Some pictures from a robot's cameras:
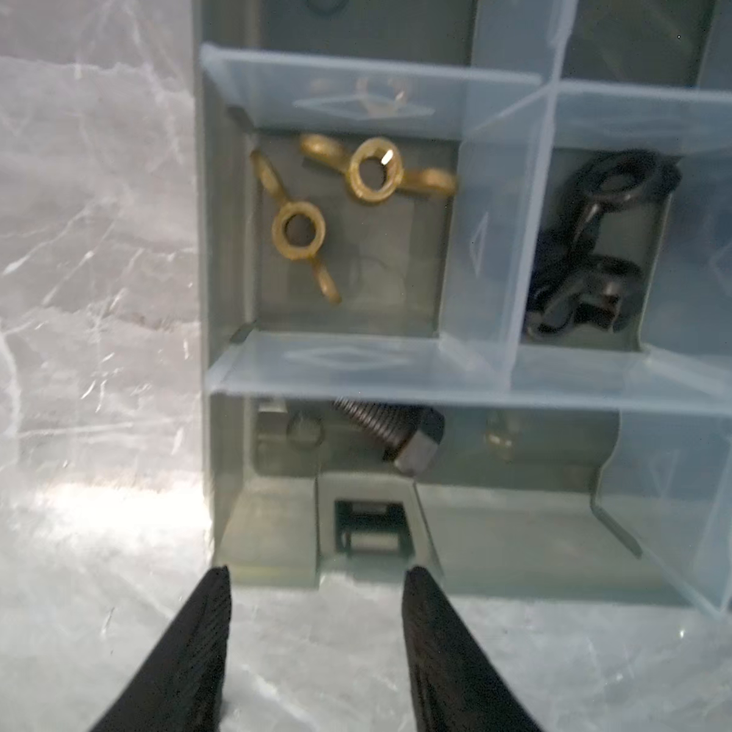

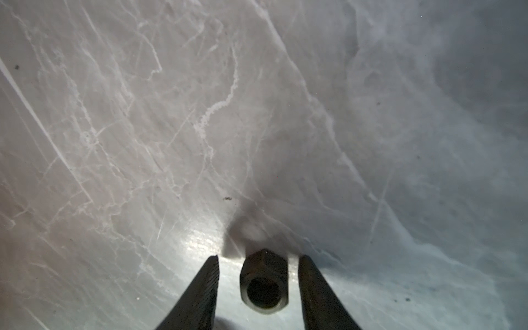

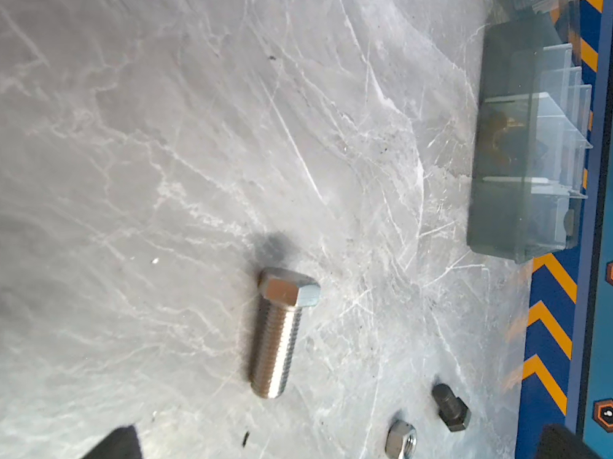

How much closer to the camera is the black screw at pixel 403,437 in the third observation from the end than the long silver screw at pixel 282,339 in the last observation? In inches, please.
1.3

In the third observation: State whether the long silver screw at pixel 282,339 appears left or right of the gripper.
left

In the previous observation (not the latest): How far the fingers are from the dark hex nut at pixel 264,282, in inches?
0.3

